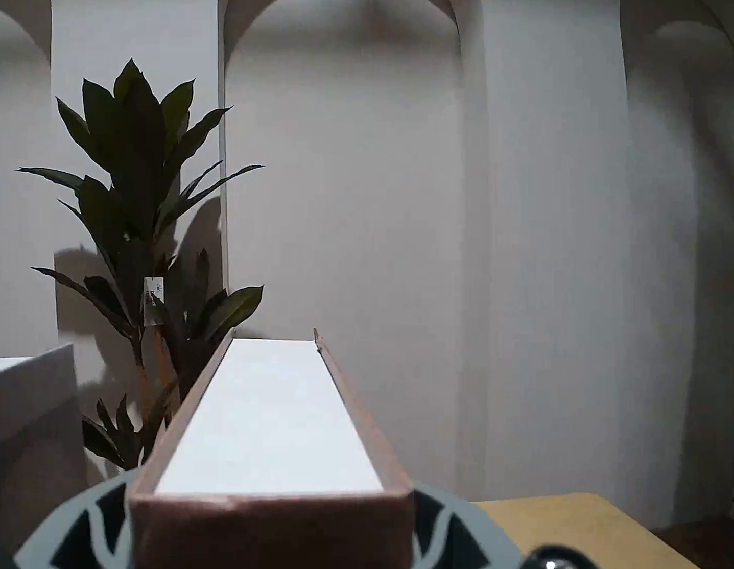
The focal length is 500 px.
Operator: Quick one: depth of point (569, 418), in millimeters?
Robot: 1637 millimeters
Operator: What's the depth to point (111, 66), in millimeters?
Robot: 1317 millimeters
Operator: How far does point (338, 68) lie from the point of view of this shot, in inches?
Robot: 64.8 inches
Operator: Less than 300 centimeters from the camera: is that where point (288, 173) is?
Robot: yes
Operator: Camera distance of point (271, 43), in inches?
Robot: 63.0 inches
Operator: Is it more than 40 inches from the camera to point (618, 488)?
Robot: yes
